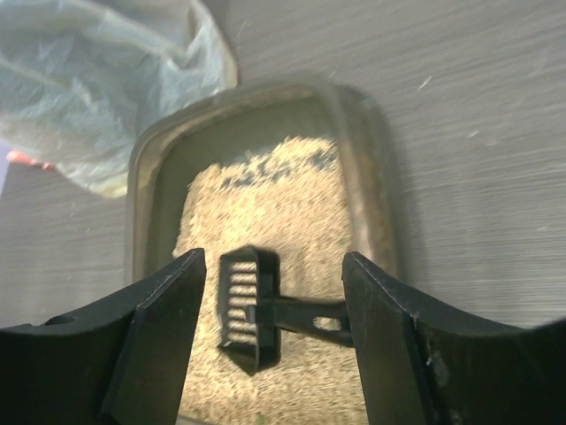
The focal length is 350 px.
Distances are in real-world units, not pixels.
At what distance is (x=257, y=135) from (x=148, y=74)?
137 mm

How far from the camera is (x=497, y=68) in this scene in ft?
0.998

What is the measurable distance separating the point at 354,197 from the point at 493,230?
12.9cm

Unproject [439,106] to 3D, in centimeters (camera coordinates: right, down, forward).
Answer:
(14.9, -10.2, 31.9)

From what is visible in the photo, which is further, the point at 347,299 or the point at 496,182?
the point at 496,182

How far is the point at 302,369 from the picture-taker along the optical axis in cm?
29.9

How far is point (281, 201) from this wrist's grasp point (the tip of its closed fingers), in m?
0.218

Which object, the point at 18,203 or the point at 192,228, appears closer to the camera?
the point at 192,228

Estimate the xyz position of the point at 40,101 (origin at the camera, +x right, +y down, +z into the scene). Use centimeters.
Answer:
(-23.0, -11.1, 33.2)

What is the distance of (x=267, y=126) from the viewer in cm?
36.8

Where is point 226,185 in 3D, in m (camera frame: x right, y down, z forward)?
(-0.060, -0.036, 0.407)

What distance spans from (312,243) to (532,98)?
0.222 meters

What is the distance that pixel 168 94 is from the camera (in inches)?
15.67

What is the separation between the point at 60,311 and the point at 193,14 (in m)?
0.449

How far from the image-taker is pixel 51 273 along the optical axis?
0.526 m

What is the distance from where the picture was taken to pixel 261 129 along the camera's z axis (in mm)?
371

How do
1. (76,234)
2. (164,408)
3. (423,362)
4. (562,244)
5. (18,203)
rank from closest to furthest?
(423,362), (164,408), (562,244), (76,234), (18,203)

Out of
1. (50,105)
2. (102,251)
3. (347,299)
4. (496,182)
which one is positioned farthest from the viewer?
(102,251)

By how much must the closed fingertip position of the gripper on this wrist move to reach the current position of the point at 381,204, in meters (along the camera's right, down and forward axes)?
(0.076, -0.026, 0.098)

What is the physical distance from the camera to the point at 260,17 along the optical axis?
18.38 inches

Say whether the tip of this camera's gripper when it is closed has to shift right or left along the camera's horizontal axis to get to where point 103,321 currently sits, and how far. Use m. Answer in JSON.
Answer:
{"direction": "left", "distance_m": 0.035}

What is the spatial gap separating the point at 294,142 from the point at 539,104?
21.8 centimetres

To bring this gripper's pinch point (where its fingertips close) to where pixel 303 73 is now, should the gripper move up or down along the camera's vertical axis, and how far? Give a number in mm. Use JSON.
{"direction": "up", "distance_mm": 125}

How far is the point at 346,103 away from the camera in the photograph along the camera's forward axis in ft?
0.825

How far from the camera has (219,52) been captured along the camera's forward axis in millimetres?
428

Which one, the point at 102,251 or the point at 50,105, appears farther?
the point at 102,251

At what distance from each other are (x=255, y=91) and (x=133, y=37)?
154 millimetres
